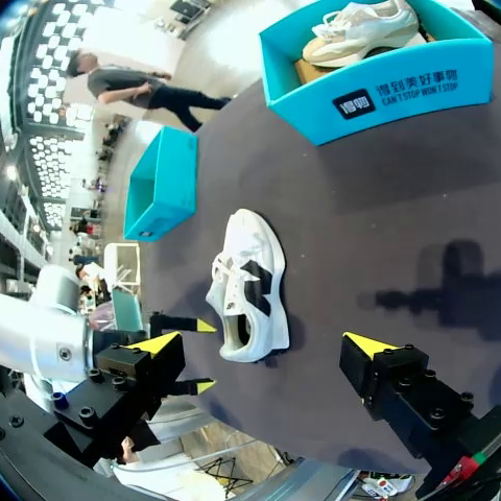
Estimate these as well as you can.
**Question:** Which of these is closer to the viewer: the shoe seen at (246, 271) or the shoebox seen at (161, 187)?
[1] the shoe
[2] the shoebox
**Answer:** 1

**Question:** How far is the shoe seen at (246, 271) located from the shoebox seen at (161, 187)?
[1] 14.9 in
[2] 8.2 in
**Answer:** 1

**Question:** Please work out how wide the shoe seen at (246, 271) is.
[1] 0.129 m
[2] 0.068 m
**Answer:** 1

